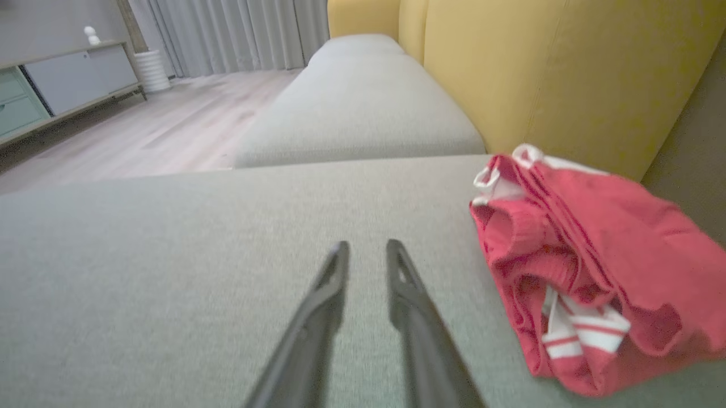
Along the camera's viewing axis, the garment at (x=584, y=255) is 16.3 centimeters out.
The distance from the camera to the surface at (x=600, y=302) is 16.0 centimeters.
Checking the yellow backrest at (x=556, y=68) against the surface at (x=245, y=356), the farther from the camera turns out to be the yellow backrest at (x=556, y=68).
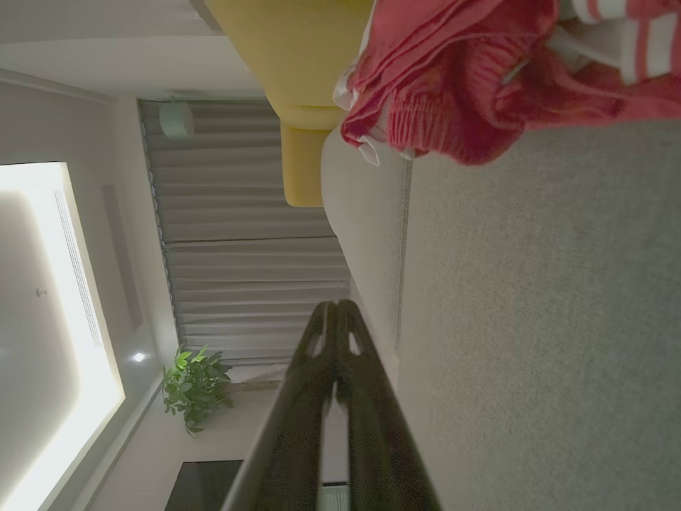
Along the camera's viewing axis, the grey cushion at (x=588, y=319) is 14.1 centimeters out.
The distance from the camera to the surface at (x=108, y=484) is 263.5 centimeters.
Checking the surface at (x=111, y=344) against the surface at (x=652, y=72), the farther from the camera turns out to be the surface at (x=111, y=344).
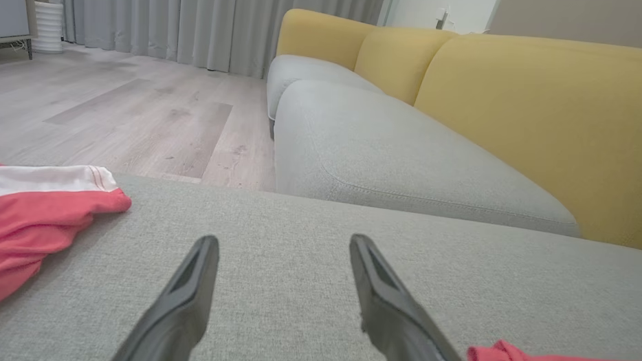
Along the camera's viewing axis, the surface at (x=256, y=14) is 334.5 centimeters out.
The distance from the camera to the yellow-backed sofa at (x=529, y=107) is 98.3 centimeters.
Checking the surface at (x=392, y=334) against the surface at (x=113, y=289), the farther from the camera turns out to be the surface at (x=113, y=289).
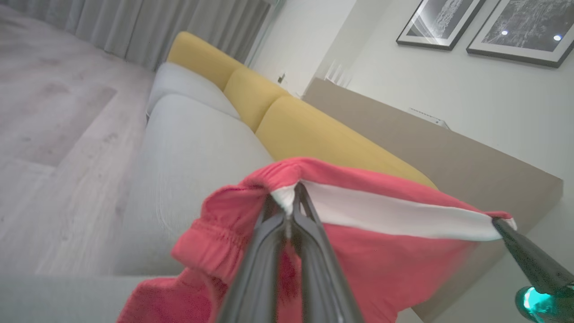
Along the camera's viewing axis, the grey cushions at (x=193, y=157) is 67.7 centimeters out.
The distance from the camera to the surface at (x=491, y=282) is 78.2 centimeters.
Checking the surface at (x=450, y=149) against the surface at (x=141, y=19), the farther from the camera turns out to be the surface at (x=141, y=19).
